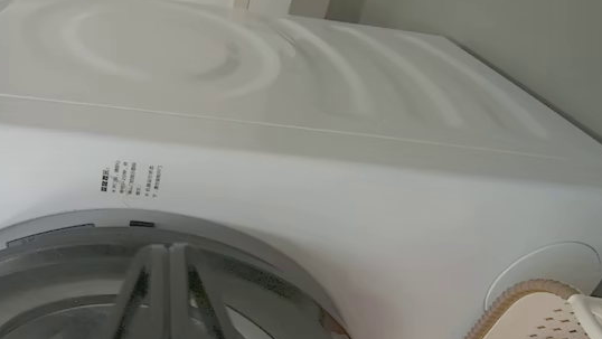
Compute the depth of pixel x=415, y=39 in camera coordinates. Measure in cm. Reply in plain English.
Approximately 87.5 centimeters.
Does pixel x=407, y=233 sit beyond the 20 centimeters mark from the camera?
yes
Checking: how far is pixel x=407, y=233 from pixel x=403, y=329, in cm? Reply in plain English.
roughly 10.3 centimeters
